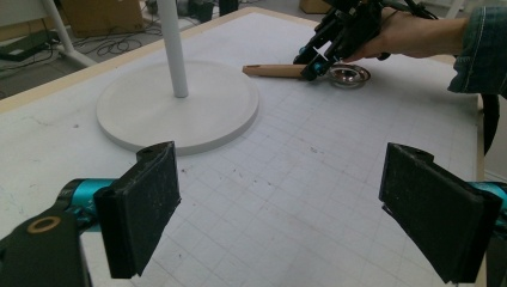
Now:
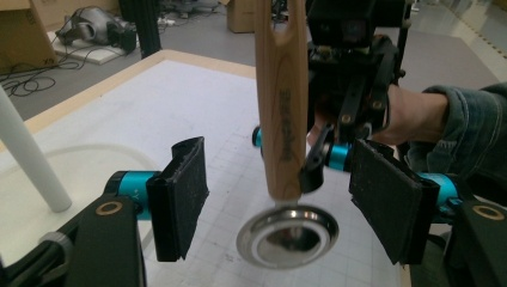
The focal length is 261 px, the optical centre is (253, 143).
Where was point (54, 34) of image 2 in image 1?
[144, 3]
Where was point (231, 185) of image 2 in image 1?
[315, 104]
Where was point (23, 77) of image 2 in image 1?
[117, 38]
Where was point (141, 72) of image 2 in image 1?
[233, 19]
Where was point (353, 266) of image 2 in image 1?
hidden
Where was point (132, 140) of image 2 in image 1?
[229, 64]
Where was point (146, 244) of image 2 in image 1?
[246, 129]
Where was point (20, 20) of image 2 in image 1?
out of view
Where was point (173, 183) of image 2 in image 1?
on the gripper
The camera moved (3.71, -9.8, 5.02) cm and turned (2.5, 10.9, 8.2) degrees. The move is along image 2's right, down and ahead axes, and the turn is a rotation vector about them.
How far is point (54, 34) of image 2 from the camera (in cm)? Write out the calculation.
In image 1: (144, 3)
Lens distortion: small
With the camera's turn undone = (144, 3) rotated by (-2.5, -10.9, -8.2) degrees = (62, 25)
Parallax in y = 25 - 34 = -9 px, too small to triangulate
Depth ~ 216.0 cm
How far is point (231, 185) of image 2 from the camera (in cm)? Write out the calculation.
In image 1: (315, 104)
Lens distortion: small
With the camera's turn undone = (315, 104) rotated by (-2.5, -10.9, -8.2) degrees = (259, 112)
Parallax in y = 112 - 185 = -73 px
Pixels from centre = 112 - 143 = -31 px
Depth = (focal length * move down - pixels from centre * move ahead) / parallax = (261 * (-9.8) - (-31) * 5.02) / (-73) = (-2557.8 - (-155.62)) / (-73) = -2402.18 / (-73) = 32.9 cm
